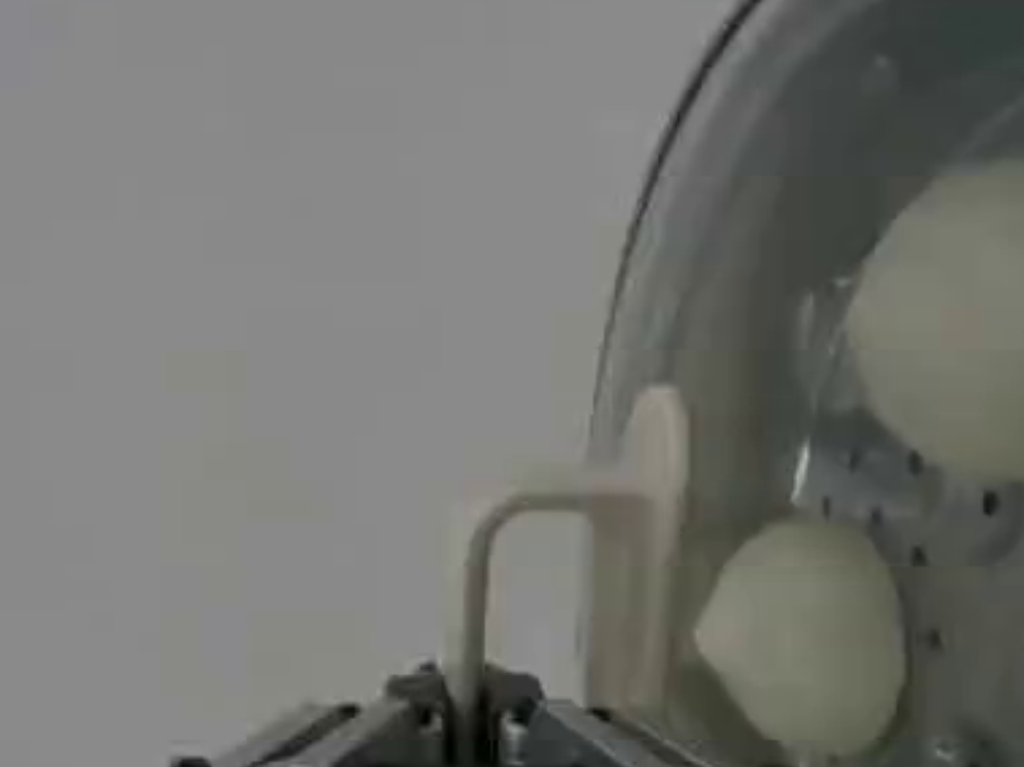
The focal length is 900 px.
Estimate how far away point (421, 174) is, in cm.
49.0
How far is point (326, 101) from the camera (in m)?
0.478
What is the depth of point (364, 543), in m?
0.527
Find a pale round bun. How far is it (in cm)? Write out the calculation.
Location: (803, 649)
Endpoints: (800, 521), (800, 749)
Size in pixels = 749 - 521 = 228 px
True size ≈ 7.0 cm
Distance = focal length · true size / size in pixels = 900 · 7.0 / 228 = 27.6 cm
